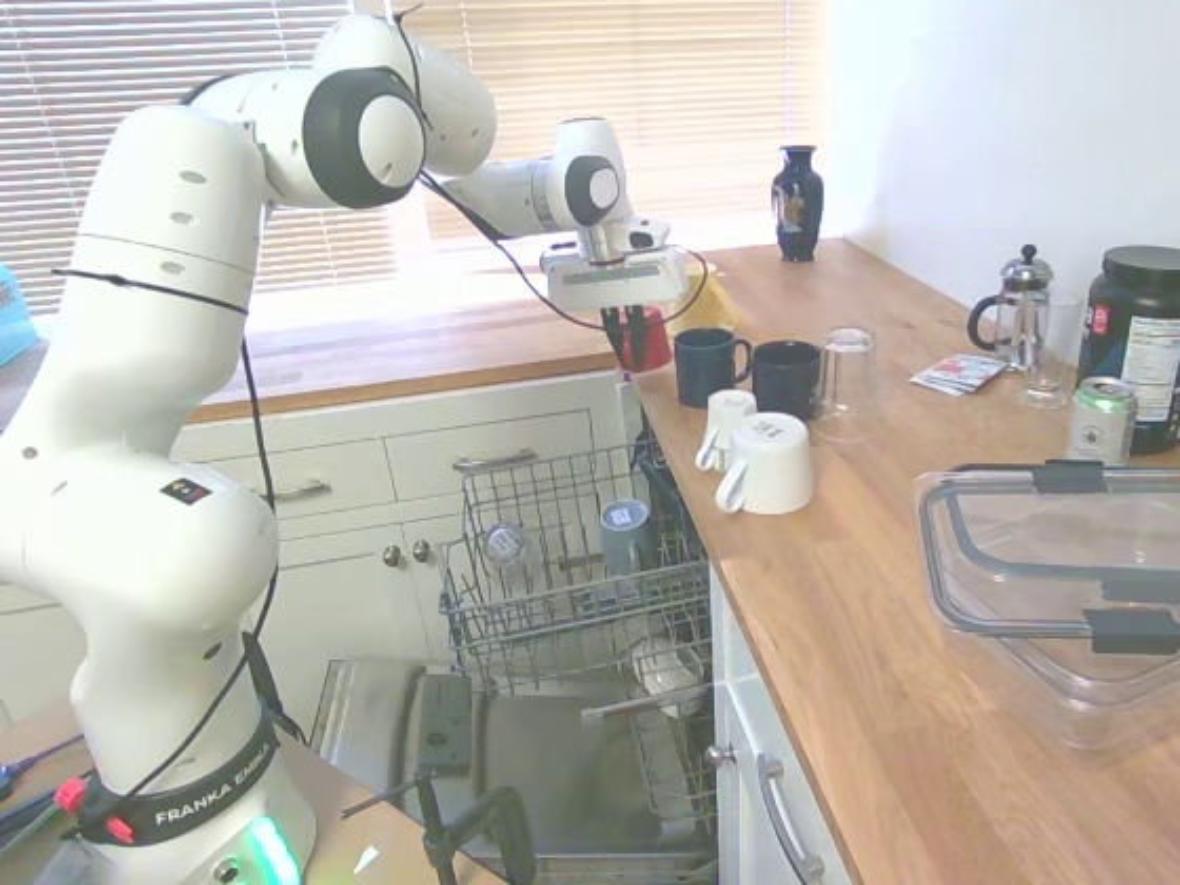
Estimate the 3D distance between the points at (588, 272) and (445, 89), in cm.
42.6
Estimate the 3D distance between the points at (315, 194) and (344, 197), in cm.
2.9
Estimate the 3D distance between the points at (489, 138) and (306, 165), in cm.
23.4
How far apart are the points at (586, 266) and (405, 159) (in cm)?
50.8
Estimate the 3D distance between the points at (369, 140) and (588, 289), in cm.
55.6
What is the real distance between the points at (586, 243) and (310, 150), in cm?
51.6
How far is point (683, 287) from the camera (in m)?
1.124
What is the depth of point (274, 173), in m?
0.633
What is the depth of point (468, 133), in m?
0.786
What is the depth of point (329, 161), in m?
0.606
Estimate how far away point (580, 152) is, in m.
1.012
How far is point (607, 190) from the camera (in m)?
1.026
